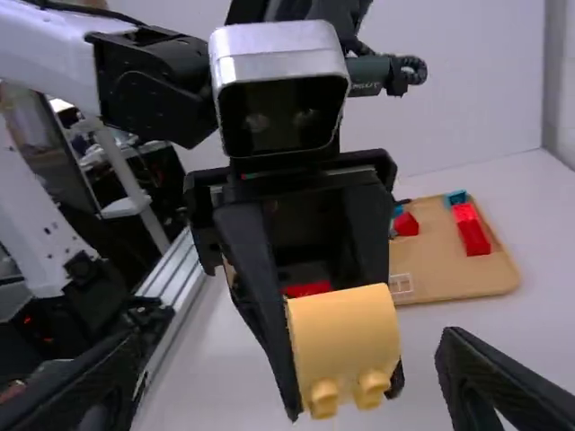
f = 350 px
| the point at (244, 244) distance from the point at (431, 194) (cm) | 64.1 |
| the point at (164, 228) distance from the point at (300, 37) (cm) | 130.7 |
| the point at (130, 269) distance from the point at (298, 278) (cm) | 109.0 |
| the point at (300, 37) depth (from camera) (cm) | 10.4 |
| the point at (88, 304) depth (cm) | 40.0 |
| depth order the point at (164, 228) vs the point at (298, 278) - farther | point at (164, 228) |
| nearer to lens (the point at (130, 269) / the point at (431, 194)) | point at (431, 194) |
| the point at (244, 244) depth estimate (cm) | 13.5 |
